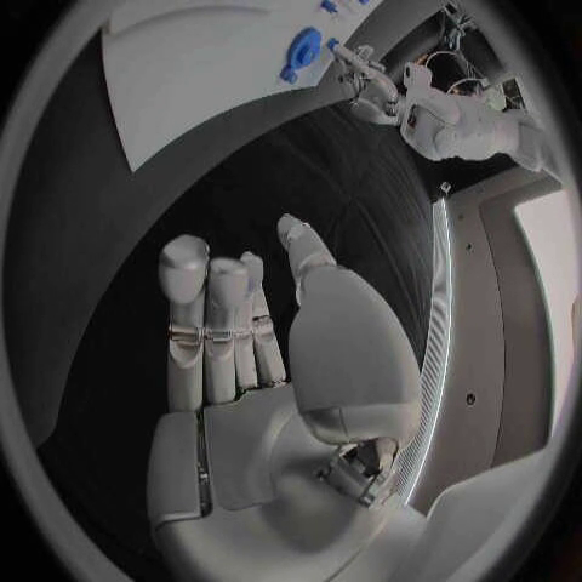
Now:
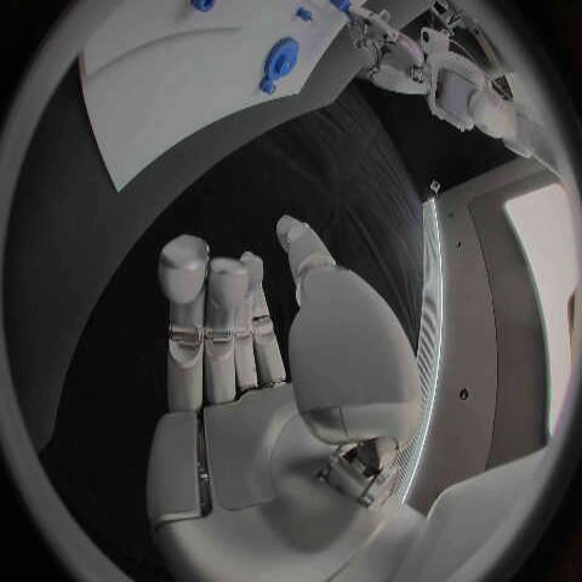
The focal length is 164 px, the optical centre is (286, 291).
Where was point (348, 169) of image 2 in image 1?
[360, 166]
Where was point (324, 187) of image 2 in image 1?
[336, 183]
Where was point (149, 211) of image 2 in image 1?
[164, 197]
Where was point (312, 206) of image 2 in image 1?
[324, 202]
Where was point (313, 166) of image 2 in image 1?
[325, 162]
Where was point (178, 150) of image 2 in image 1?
[197, 134]
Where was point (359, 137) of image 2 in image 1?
[370, 135]
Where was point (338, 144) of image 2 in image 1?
[350, 141]
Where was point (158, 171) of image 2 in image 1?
[175, 154]
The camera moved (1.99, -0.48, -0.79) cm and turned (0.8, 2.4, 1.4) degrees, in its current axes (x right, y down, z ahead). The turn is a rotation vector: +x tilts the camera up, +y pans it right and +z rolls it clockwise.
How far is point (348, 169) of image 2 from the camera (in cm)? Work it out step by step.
Match in image 1: (360, 166)
Lens distortion: too large to triangulate
Estimated depth ≈ 104.1 cm
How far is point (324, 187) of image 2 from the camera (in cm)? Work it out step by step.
Match in image 1: (336, 183)
Lens distortion: too large to triangulate
Estimated depth ≈ 88.7 cm
